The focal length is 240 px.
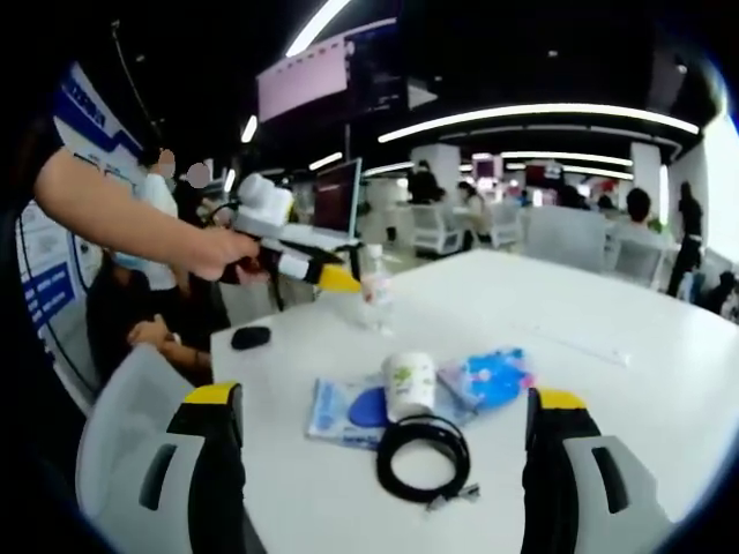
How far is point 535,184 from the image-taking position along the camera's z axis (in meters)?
2.66

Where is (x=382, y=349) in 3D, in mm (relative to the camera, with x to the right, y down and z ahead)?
(4, 128, 448)

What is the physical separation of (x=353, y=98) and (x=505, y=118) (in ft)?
15.99

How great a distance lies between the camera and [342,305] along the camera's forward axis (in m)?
0.65

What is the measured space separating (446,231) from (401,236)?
68.65 inches

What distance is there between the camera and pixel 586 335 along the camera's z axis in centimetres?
38.4

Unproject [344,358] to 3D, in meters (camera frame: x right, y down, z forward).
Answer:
(-0.065, 0.141, 0.428)

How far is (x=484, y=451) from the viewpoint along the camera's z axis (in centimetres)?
21.8

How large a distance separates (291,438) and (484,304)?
20.80 inches

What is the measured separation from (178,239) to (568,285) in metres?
0.96

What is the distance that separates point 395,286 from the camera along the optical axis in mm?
752

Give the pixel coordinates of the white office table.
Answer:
[647, 392]

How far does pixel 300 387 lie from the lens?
0.36 m

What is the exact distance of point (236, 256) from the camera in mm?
265

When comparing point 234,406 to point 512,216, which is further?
point 512,216

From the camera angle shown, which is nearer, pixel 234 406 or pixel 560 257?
pixel 234 406

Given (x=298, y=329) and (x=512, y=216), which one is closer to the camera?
(x=298, y=329)

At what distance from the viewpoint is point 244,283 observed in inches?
11.89
